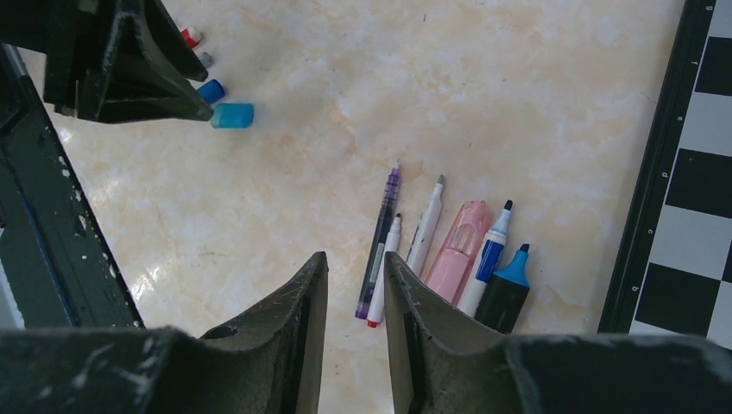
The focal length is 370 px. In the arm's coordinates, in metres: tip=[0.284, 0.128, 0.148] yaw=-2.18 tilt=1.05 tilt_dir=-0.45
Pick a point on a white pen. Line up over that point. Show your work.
White pen: pixel (394, 232)
Spot straight below the gripper: (406, 264)
Gap right in the image ~ -0.007 m
Gap up in the image ~ 0.023 m
Image right, in the arm's axes = (cos(yaw), sin(yaw)) = (cos(-2.18), sin(-2.18)) = (-0.572, -0.820)
Image up, in the arm's axes = (-sin(yaw), cos(yaw)) = (0.820, -0.572)
Move = gap right * image right + gap up * image up = -0.007 * (-0.572, -0.820) + 0.023 * (0.820, -0.572) = (0.023, -0.007) m
New position = tip + move = (0.284, 0.128) + (0.023, -0.007) = (0.307, 0.121) m
Distance to move = sqrt(0.023**2 + (-0.007)**2) = 0.024 m
Lined up before moving (within 0.02 m)? 0.024 >= 0.02, so no
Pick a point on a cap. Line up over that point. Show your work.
Cap: pixel (232, 114)
Spot straight below the gripper: (406, 264)
Gap right in the image ~ -0.148 m
Gap up in the image ~ 0.128 m
Image right, in the arm's axes = (cos(yaw), sin(yaw)) = (cos(-2.18), sin(-2.18)) = (-0.572, -0.820)
Image up, in the arm's axes = (-sin(yaw), cos(yaw)) = (0.820, -0.572)
Move = gap right * image right + gap up * image up = -0.148 * (-0.572, -0.820) + 0.128 * (0.820, -0.572) = (0.190, 0.048) m
New position = tip + move = (0.284, 0.128) + (0.190, 0.048) = (0.474, 0.176) m
Distance to move = sqrt(0.190**2 + 0.048**2) = 0.196 m
Lined up before moving (within 0.02 m)? 0.196 >= 0.02, so no
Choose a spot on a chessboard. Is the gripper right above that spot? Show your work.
Chessboard: pixel (669, 293)
Spot straight below the gripper: (406, 264)
Gap right in the image ~ 0.158 m
Gap up in the image ~ -0.017 m
Image right, in the arm's axes = (cos(yaw), sin(yaw)) = (cos(-2.18), sin(-2.18)) = (-0.572, -0.820)
Image up, in the arm's axes = (-sin(yaw), cos(yaw)) = (0.820, -0.572)
Move = gap right * image right + gap up * image up = 0.158 * (-0.572, -0.820) + (-0.017) * (0.820, -0.572) = (-0.104, -0.120) m
New position = tip + move = (0.284, 0.128) + (-0.104, -0.120) = (0.180, 0.008) m
Distance to move = sqrt((-0.104)**2 + (-0.120)**2) = 0.159 m
Lined up (within 0.02 m)? 0.159 >= 0.02, so no
